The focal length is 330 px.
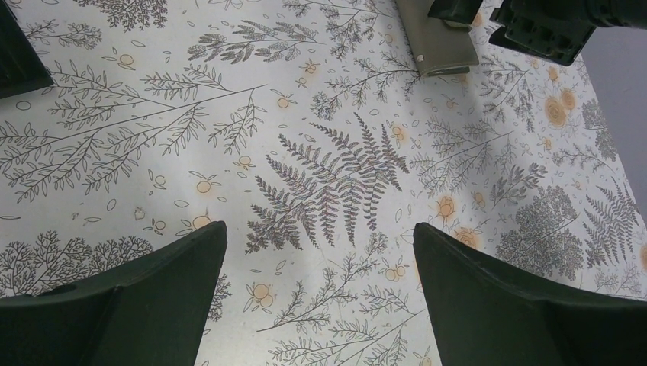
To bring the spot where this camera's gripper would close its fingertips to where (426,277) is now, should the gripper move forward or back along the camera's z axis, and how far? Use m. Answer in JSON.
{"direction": "back", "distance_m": 0.019}

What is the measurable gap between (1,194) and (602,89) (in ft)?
2.164

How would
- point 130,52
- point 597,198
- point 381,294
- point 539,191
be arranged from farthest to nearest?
point 597,198, point 539,191, point 381,294, point 130,52

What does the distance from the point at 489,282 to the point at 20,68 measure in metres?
0.222

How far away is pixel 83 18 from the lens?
0.679 feet

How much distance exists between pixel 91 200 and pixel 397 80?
0.849 feet

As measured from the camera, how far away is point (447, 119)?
32.5 cm

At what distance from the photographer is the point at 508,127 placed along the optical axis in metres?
0.363

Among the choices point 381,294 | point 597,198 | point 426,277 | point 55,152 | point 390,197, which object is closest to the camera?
point 426,277

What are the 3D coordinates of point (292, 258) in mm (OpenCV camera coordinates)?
(-23, 52, 234)

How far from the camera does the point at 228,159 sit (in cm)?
22.8

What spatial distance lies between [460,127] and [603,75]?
0.316 metres

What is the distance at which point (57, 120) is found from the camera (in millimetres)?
191

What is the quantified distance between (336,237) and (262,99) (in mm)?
119

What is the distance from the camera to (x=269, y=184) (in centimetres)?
23.7

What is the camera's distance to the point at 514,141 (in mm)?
362

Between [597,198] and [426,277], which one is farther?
[597,198]

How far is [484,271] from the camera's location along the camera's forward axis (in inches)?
3.50

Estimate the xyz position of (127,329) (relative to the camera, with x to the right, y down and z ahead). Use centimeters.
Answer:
(-4.5, 3.3, 7.5)

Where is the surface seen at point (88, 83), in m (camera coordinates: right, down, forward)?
(-0.147, -0.064, 0.201)

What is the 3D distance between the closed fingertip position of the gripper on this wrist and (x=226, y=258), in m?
0.095

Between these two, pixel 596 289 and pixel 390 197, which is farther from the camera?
pixel 596 289

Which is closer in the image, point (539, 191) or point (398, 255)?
point (398, 255)

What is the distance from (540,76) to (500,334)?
17.27 inches

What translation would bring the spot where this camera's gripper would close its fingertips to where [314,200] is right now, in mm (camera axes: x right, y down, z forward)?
(-6, -8, 100)

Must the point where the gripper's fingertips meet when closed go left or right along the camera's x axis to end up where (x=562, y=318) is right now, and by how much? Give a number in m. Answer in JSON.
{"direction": "right", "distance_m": 0.044}

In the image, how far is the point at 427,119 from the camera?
314 millimetres
